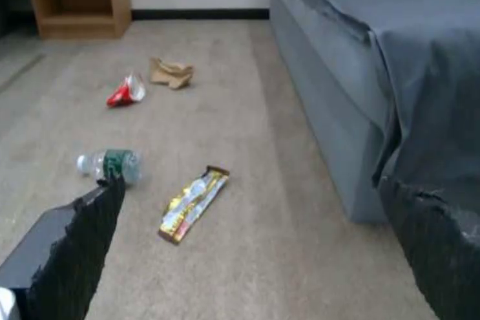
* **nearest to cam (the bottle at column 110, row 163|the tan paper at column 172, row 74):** the bottle
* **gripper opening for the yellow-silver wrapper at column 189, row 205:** 66 mm
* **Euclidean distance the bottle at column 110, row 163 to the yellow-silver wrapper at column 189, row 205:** 197 mm
